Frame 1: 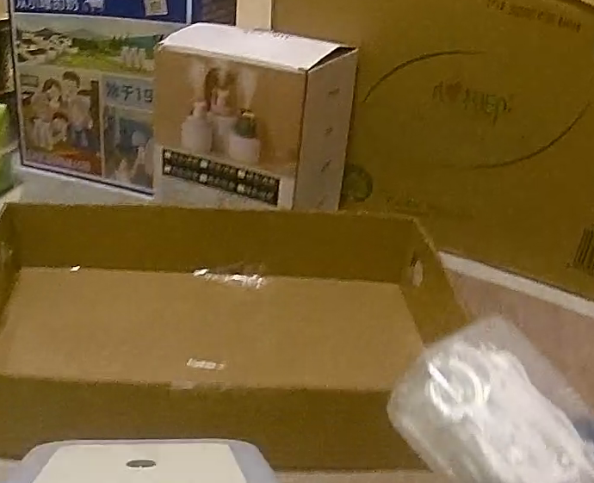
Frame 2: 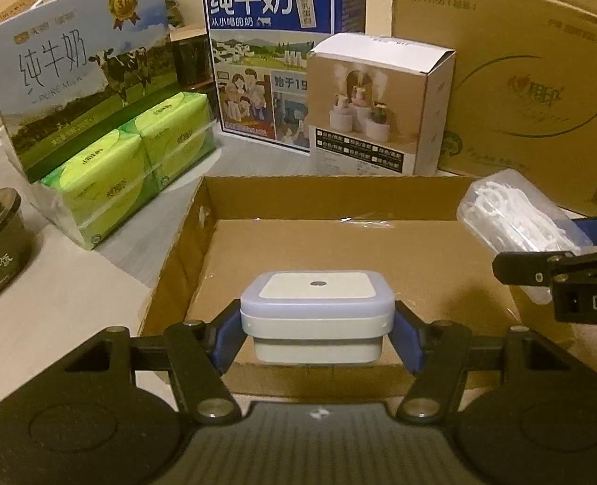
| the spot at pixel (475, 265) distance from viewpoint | 341 millimeters |
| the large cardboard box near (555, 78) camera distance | 296 millimeters |
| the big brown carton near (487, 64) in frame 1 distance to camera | 535 millimeters |
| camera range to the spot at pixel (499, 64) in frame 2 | 327 millimeters |
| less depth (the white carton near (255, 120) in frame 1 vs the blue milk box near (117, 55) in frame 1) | the white carton |
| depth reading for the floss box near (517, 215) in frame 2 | 178 millimeters |
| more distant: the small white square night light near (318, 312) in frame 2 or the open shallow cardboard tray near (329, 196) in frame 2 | the open shallow cardboard tray |
